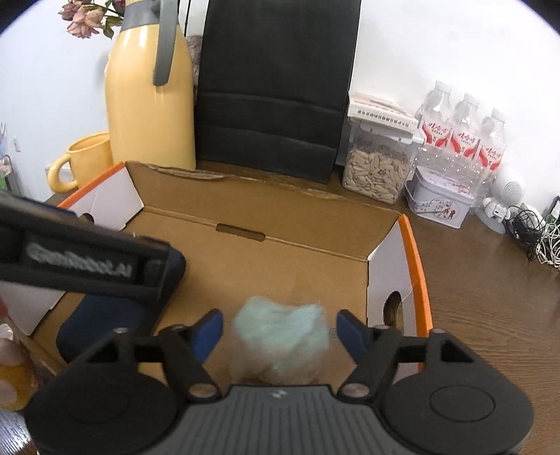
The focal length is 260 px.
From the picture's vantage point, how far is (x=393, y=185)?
0.368m

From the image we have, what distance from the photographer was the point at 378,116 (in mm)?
291

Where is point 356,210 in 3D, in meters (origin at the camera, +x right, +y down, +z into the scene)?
(0.072, -0.041, 0.241)

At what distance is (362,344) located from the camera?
0.096 metres

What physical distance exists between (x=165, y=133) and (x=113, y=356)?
327 millimetres

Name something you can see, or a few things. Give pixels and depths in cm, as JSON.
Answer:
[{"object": "crumpled iridescent plastic bag", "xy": [280, 343], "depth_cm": 12.5}, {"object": "yellow jug", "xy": [151, 98], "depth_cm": 26.4}, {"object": "black paper bag", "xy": [277, 88], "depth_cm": 34.3}, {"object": "table", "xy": [483, 298], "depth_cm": 25.5}]

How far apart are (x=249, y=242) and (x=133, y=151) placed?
221 mm

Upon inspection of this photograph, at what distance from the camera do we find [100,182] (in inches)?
9.24

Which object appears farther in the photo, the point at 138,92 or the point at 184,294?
the point at 138,92

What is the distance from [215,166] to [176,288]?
278mm

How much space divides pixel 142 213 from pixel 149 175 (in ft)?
0.180

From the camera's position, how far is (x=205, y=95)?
0.374 meters

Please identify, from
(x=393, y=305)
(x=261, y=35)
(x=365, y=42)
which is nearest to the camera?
(x=393, y=305)

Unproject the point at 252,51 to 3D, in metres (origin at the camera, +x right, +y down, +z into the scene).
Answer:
(-0.045, -0.313, 0.315)

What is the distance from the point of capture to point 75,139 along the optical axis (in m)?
0.636

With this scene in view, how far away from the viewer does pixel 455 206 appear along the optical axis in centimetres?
35.0

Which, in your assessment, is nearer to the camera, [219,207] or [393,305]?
[393,305]

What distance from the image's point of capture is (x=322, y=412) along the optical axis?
0.161ft
